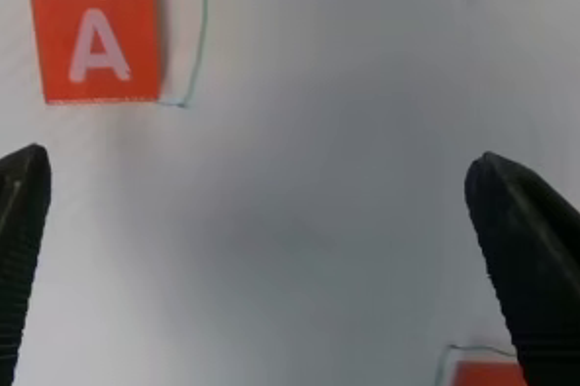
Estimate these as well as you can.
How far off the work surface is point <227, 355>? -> around 0.0 in
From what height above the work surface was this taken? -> around 6.8 in
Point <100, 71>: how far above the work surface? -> around 0.6 in
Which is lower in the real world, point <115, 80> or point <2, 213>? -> point <115, 80>
